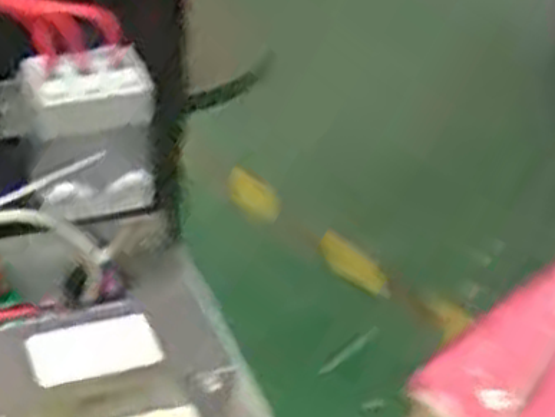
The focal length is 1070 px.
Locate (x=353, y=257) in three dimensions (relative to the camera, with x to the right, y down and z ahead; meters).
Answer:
(0.090, 0.059, 1.281)

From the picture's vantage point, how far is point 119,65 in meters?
0.549

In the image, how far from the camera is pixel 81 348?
437 mm

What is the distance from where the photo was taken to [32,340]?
435 millimetres

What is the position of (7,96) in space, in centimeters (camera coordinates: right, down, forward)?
(-14.6, -6.0, 57.8)

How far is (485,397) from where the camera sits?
917 millimetres

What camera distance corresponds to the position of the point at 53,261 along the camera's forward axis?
0.617 m

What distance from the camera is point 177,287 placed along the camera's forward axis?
0.672 m

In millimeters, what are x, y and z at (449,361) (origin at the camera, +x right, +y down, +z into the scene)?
(150, 134, 934)

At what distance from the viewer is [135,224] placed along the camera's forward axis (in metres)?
0.674

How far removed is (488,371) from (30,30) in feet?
1.782

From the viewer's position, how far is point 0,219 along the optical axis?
0.589 meters

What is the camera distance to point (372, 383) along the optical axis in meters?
1.159
